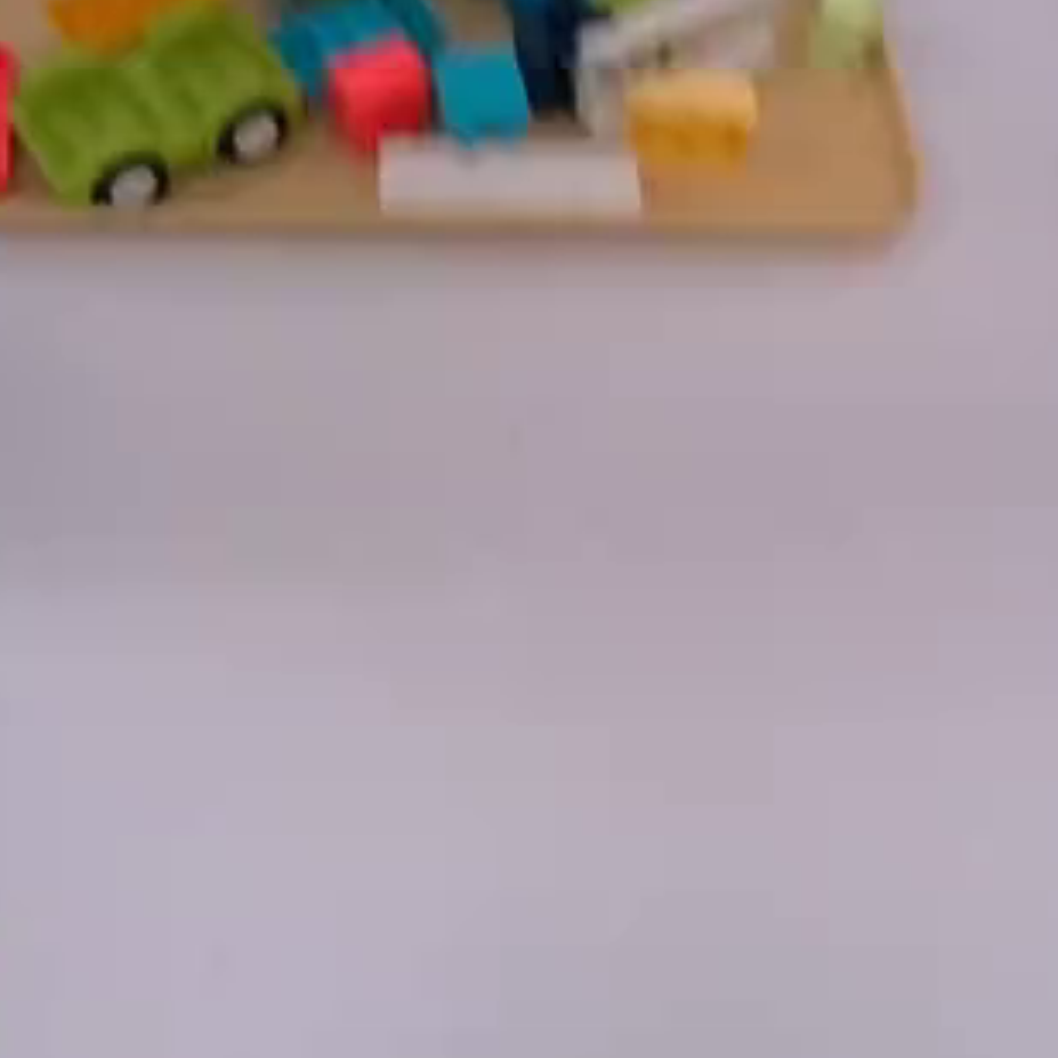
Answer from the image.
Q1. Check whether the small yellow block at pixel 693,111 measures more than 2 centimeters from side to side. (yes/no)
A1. yes

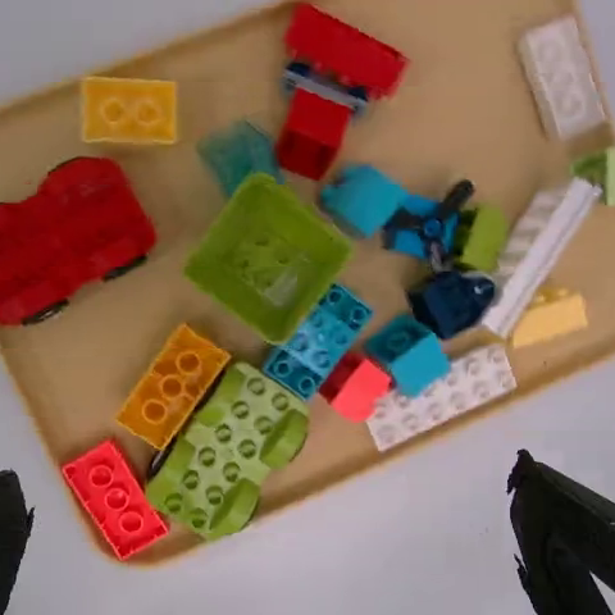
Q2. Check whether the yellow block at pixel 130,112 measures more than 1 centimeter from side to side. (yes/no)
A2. yes

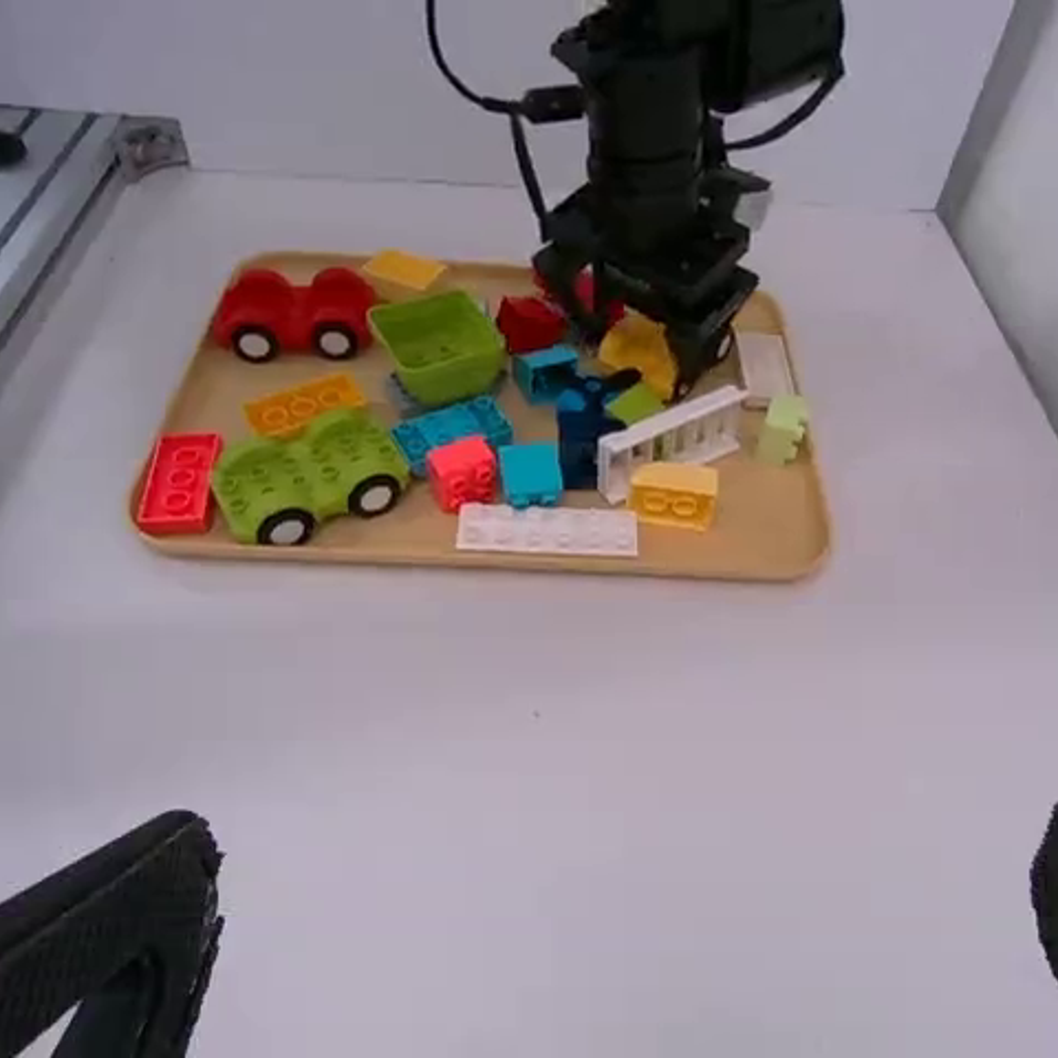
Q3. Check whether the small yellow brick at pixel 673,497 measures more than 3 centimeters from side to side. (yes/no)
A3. yes

